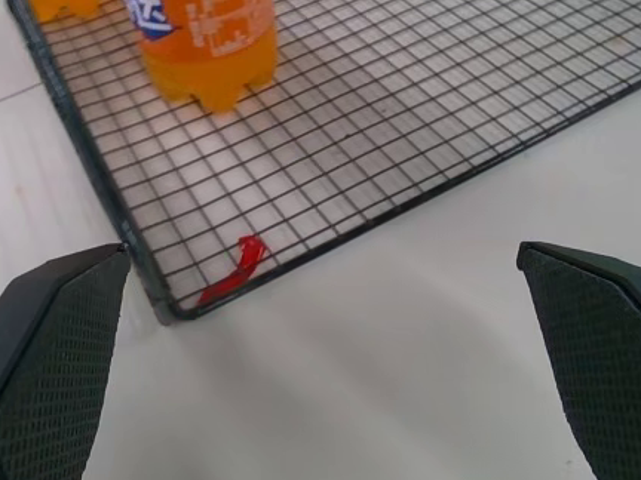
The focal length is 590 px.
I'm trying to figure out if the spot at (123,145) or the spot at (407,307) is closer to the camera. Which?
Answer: That's the spot at (407,307).
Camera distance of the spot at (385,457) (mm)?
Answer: 168 mm or so.
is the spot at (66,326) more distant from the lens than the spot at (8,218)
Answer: No
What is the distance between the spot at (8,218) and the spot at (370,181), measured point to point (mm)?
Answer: About 147 mm apart.
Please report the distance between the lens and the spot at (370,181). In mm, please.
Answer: It's roughly 232 mm from the lens.
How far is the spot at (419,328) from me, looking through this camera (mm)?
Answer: I'd say 193 mm.
